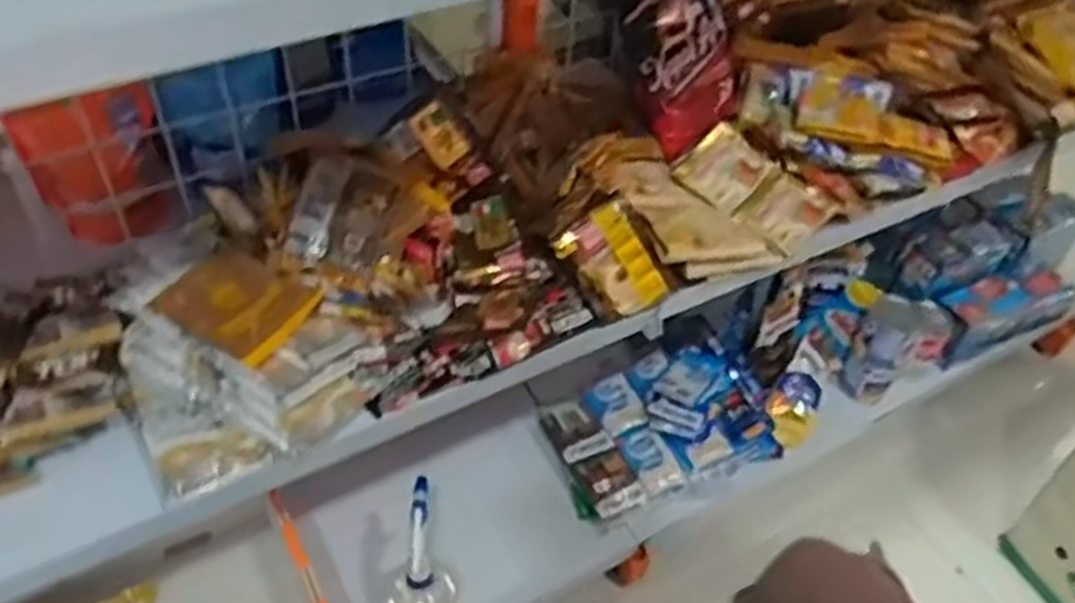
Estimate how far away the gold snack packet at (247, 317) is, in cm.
75.3
